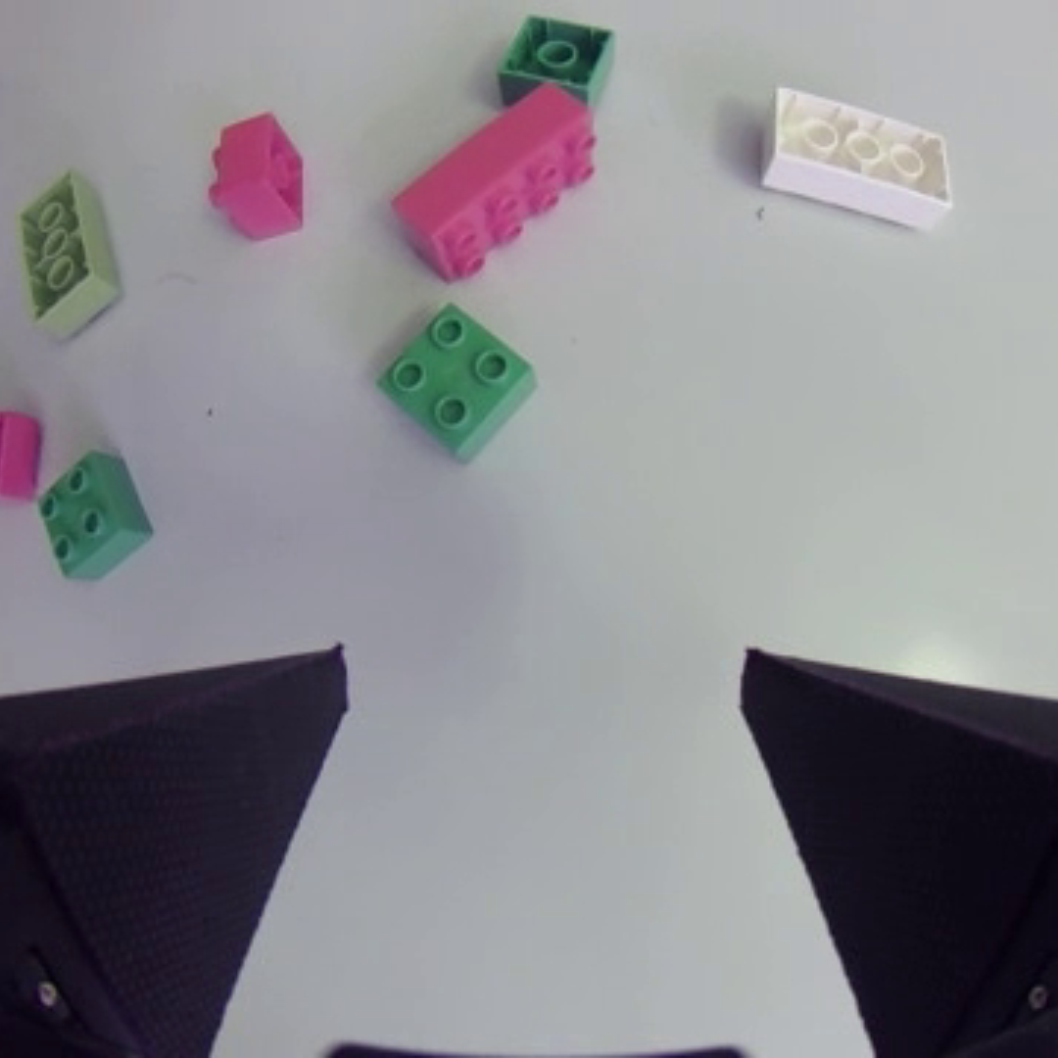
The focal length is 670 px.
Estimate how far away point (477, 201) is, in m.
0.171
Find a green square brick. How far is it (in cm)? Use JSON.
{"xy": [456, 383], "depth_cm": 17.7}
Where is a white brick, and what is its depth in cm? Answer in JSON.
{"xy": [856, 154], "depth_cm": 18.3}
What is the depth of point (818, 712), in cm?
8.6
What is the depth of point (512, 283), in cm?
20.0
